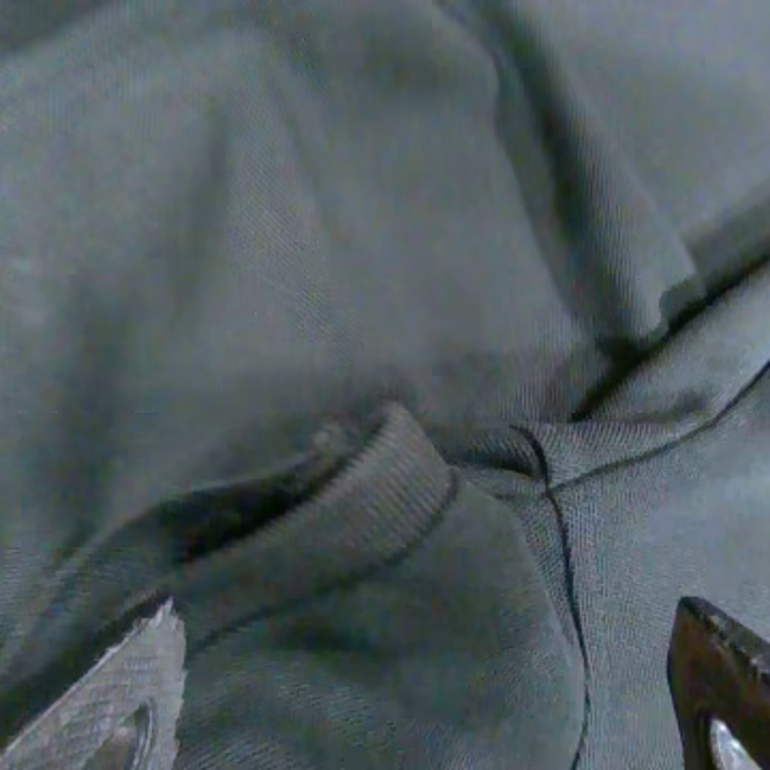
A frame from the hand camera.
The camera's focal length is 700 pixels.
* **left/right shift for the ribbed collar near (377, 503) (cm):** 1.0 to the left
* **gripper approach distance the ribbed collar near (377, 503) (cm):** 3.7
